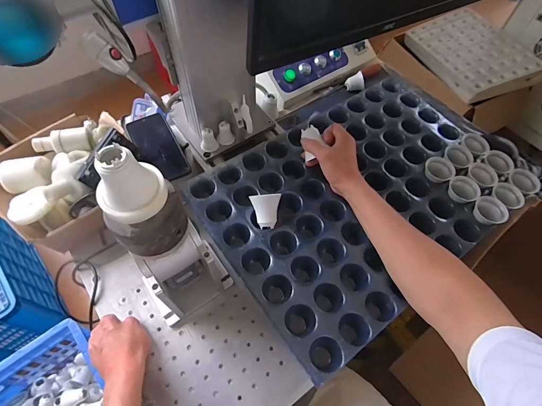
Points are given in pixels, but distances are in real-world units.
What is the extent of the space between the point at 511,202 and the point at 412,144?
0.655ft

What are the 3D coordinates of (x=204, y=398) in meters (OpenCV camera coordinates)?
(-0.093, 0.277, 0.446)

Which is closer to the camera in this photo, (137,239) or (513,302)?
(137,239)

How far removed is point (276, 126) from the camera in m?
0.667

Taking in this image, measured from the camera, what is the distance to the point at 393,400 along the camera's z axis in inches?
45.21

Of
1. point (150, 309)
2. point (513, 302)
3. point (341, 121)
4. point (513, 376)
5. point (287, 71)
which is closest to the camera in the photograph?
point (513, 376)

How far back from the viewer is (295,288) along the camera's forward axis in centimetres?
46.3

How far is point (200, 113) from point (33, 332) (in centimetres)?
103.9

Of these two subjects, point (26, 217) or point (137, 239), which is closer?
point (137, 239)

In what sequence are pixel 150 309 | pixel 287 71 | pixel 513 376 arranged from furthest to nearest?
pixel 287 71 → pixel 150 309 → pixel 513 376

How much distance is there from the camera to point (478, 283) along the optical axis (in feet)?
1.354

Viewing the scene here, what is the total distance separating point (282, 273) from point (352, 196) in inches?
6.56

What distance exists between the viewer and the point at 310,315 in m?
0.455

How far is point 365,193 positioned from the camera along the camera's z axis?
1.660 ft

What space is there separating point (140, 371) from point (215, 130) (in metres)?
0.421

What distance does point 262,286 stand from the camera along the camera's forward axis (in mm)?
469

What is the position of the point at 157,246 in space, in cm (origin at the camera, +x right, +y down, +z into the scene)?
(-12.2, 4.7, 33.9)

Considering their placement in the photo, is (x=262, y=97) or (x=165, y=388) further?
(x=262, y=97)

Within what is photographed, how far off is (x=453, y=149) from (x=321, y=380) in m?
0.488

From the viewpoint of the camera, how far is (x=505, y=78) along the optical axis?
1.463 m

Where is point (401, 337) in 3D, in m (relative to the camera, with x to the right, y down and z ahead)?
(0.509, 0.523, 1.226)

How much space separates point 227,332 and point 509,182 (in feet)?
1.873

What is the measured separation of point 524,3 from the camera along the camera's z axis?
5.326 ft
